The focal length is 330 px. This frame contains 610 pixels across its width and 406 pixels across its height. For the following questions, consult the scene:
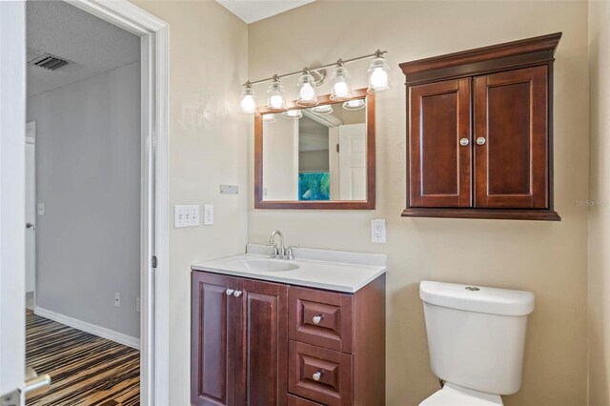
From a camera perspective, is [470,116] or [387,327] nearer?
[470,116]

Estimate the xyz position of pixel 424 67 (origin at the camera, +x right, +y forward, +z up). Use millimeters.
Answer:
(564, 1575, 641)

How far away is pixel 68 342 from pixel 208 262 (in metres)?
1.94

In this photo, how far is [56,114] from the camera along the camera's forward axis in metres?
3.39

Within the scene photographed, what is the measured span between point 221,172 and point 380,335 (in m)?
1.35

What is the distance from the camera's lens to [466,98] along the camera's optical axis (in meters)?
1.49

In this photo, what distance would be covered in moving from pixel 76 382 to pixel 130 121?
1982mm

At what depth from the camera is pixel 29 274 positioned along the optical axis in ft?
13.1

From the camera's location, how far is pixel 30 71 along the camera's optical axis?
2.98 m

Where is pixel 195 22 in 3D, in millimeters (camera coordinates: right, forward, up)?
(-636, 1945, 1052)

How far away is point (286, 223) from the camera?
2.21 meters

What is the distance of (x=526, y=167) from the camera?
139 cm

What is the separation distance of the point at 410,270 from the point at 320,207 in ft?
2.09

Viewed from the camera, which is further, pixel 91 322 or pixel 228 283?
pixel 91 322

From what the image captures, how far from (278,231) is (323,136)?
0.68m

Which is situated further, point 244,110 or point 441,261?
point 244,110

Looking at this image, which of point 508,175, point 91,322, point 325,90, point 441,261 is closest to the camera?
point 508,175

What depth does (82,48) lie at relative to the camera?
2.51 meters

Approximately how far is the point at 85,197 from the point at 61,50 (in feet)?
4.18

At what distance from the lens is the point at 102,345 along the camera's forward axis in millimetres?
2867

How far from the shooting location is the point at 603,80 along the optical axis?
127 centimetres

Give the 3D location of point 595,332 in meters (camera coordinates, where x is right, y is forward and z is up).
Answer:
(1.18, 1.36, -0.52)

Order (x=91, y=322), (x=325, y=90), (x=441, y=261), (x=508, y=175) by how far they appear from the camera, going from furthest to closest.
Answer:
(x=91, y=322) > (x=325, y=90) > (x=441, y=261) > (x=508, y=175)
